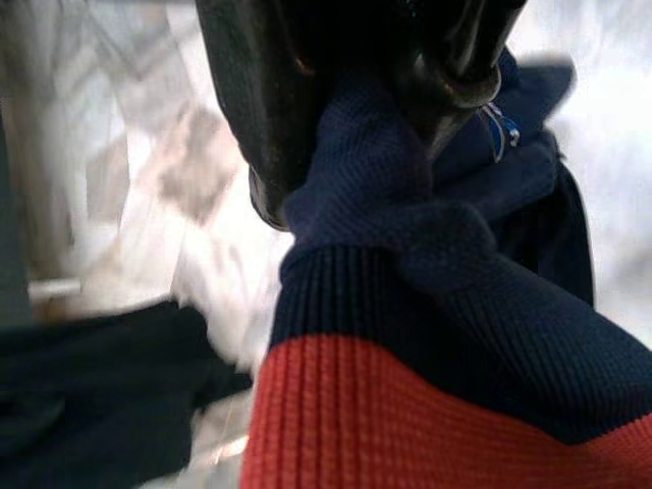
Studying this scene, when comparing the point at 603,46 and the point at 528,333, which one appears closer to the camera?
the point at 528,333

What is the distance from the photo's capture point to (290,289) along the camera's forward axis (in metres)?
0.061

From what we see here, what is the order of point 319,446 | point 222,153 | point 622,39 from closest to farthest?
point 319,446, point 622,39, point 222,153

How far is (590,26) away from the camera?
67.1 centimetres

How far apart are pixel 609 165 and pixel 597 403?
756mm

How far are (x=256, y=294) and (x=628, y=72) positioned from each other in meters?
0.861

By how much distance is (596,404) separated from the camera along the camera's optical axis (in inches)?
2.56

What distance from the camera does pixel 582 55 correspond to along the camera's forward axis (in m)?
0.679

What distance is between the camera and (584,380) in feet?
0.212

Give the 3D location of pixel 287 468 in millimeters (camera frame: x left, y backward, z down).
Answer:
(5, -52, 28)

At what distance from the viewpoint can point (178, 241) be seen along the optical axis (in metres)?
1.153

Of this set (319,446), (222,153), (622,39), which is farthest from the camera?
(222,153)

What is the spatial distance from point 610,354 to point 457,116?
4.7cm

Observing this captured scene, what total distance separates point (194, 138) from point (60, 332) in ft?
2.005

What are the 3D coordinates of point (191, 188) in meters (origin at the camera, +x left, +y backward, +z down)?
(0.376, -1.124, -0.170)

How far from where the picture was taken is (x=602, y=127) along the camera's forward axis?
670mm

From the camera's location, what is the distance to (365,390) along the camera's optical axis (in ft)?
0.186

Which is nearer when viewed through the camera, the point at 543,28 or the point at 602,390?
the point at 602,390

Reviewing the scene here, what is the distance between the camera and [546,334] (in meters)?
0.065

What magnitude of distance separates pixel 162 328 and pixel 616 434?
2.860ft

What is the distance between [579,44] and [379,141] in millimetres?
821

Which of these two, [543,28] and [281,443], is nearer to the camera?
[281,443]

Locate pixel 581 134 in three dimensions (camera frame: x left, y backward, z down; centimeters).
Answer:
(-43.1, -68.6, -19.6)
